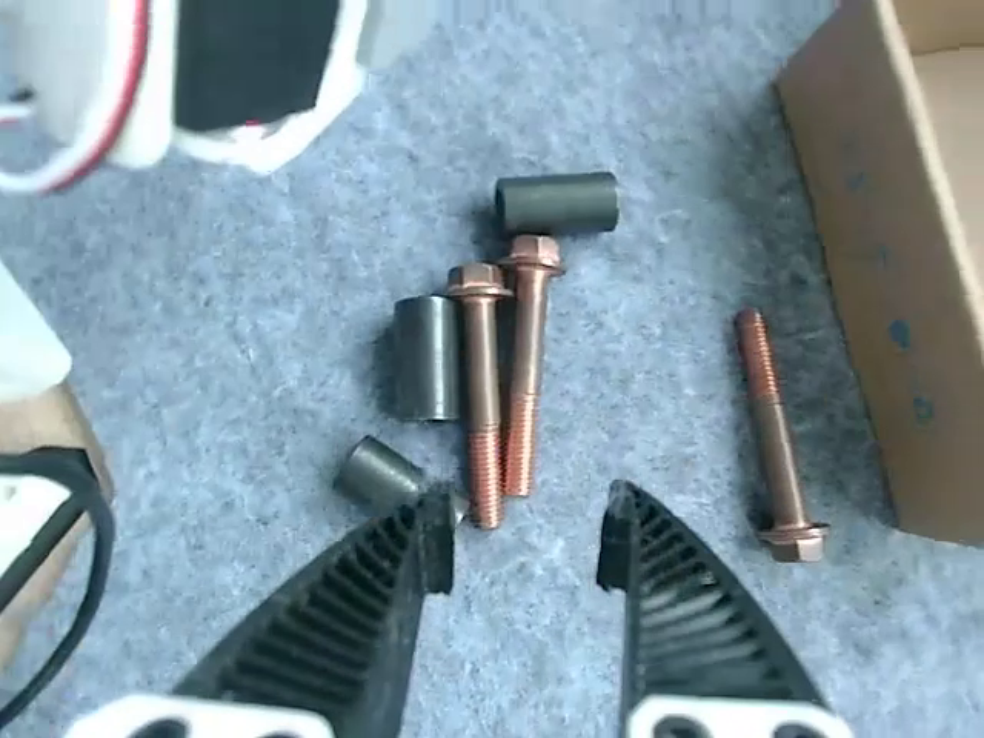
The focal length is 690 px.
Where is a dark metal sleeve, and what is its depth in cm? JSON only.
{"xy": [558, 203], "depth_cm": 19.7}
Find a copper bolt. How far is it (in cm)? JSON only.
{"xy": [534, 257], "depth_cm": 19.3}
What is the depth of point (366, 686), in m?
0.078
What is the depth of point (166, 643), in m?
0.184
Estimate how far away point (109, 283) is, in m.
0.194
